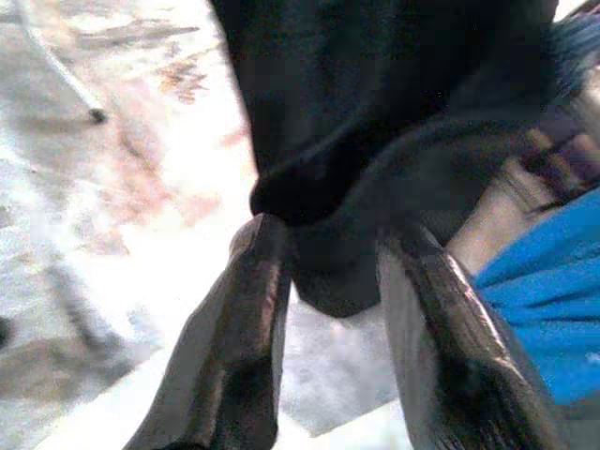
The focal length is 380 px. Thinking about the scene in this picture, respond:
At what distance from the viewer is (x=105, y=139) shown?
2.853 ft

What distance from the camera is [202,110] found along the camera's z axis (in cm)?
104.2

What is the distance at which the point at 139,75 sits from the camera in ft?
3.259

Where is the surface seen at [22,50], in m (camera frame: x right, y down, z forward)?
(-0.650, -0.397, 0.881)

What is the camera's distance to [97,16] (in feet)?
3.353

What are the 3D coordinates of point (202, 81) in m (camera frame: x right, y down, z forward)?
(-0.285, -0.405, 1.098)

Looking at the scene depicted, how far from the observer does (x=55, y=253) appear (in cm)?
72.1

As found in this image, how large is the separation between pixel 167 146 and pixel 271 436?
94.9 centimetres

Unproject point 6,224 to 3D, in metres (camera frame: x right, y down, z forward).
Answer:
(-0.558, 0.008, 0.712)

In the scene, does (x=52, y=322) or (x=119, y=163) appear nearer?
(x=52, y=322)

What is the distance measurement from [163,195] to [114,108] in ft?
0.851

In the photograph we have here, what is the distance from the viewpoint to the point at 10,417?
0.587 meters

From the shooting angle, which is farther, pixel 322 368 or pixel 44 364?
pixel 322 368

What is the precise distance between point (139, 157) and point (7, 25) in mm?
427

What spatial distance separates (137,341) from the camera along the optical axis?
0.710m

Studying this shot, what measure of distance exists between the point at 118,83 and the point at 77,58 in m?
0.109

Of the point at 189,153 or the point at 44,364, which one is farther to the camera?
the point at 189,153

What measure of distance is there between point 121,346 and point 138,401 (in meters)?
0.103

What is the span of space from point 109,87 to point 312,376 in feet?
2.760

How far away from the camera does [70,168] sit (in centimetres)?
81.2

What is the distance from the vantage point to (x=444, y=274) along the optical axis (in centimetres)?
6.6
